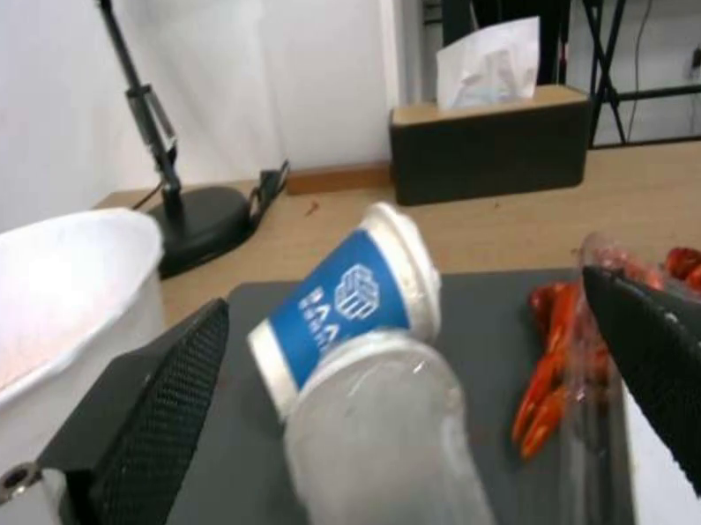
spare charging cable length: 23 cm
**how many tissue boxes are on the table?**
There is one tissue box.

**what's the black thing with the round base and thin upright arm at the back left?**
It looks like a desk lamp stand.

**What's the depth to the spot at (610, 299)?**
The estimated depth of the spot at (610, 299) from the camera is 10.7 centimetres.

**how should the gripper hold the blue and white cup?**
Gently, so it doesn't get crushed.

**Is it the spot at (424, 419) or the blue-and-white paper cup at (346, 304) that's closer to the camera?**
Comparing the spot at (424, 419) and the blue-and-white paper cup at (346, 304), the smaller distance from the camera belongs to the spot at (424, 419).

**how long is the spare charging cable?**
23 cm

